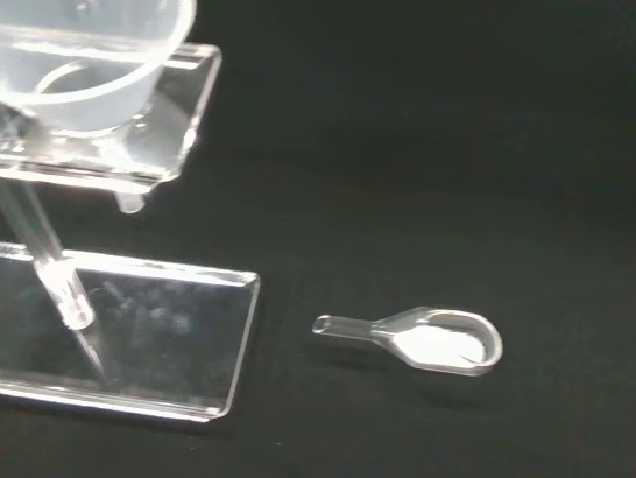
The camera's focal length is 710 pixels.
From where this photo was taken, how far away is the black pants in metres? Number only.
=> no black pants visible
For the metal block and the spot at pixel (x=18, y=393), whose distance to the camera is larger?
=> not in view
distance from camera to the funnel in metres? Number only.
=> 0.281
